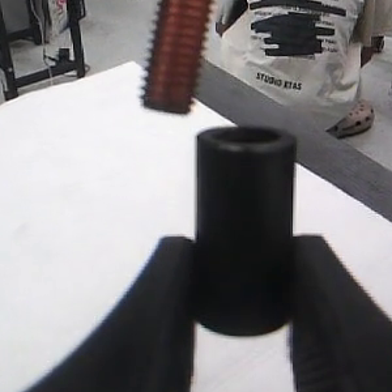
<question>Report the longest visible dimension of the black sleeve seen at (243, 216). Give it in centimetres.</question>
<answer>3.6 cm</answer>
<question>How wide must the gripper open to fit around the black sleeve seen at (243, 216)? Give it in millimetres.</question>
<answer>17 mm</answer>
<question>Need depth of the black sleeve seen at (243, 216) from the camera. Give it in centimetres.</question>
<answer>10.9 cm</answer>
